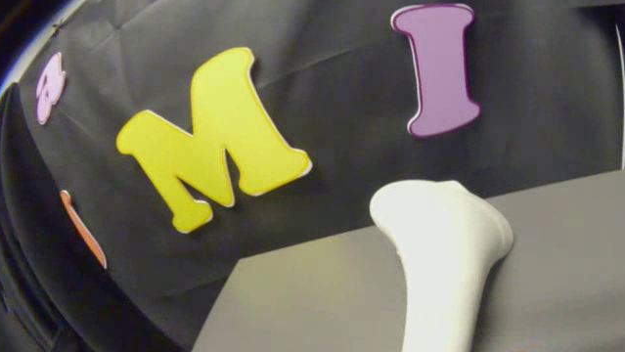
What depth does the camera see point (180, 193) at? Tell me briefly.

Looks like 25.6 inches.

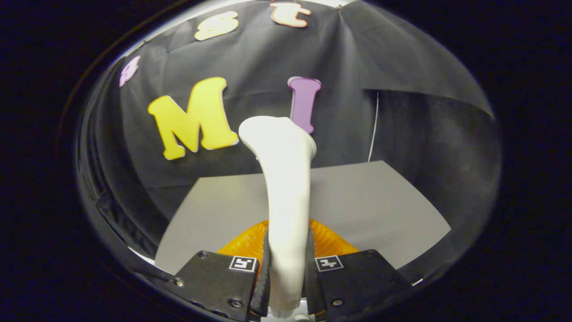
What depth does the camera see point (403, 199) at? Tell me briefly.

Looks like 8.5 inches.

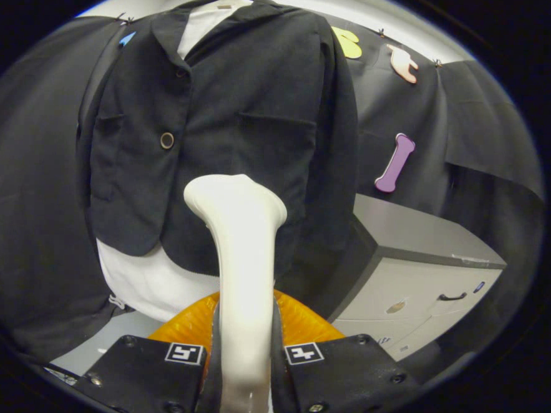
What depth does the camera see the black jacket at pixel (231, 123) at? Tell me briefly.

Looks like 9.0 inches.

